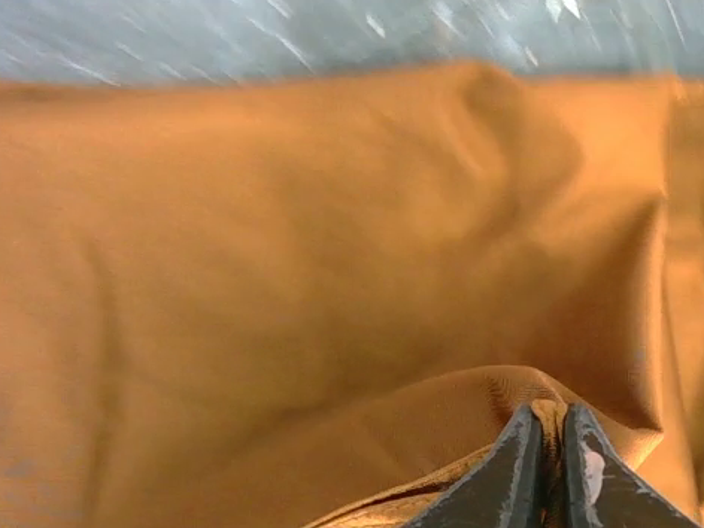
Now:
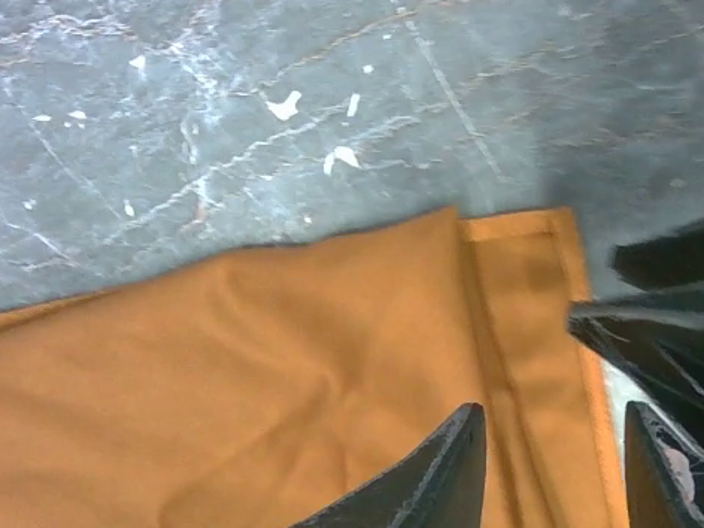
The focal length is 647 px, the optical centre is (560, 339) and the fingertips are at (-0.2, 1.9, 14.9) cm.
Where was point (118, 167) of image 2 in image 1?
out of view
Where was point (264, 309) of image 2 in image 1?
[487, 123]
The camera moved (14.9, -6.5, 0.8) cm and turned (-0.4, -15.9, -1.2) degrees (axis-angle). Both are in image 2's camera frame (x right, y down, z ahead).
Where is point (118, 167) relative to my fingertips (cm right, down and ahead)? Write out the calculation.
Match in image 1: out of view, so can't triangulate
Depth: about 21.5 cm
Right of the camera: about -14.9 cm
Down from the camera: about -5.8 cm
Offset = (right, down, depth) - fingertips = (-14.9, -5.8, 21.5) - (-0.2, 1.9, 14.9) = (-14.7, -7.7, 6.6) cm
Between the fingers? no
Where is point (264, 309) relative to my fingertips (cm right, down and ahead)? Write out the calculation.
Match in image 1: (487, 123)
Lens distortion: small
Without the rotation = (487, 123) rotated by (0.4, 15.9, 1.2) degrees = (673, 117)
Shift in x = 673 - 264 = 409 px
Pixels from centre = 673 - 560 = 113 px
Depth = (focal length * move right - pixels from centre * move ahead) / shift = (647 * 14.9 - 113 * 0.8) / 409 = (9640.3 - 90.4) / 409 = 9549.9 / 409 = 23.3 cm
Right of the camera = (x - centre x) * depth / focal length = (264 - 560) * 23.3 / 647 = -10.7 cm
Down from the camera = (y - centre y) * depth / focal length = (309 - 339) * 23.3 / 647 = -1.1 cm
Offset = (right, down, depth) - fingertips = (-10.7, -1.1, 23.3) - (-0.2, 1.9, 14.9) = (-10.5, -3.0, 8.4) cm
Between the fingers? no
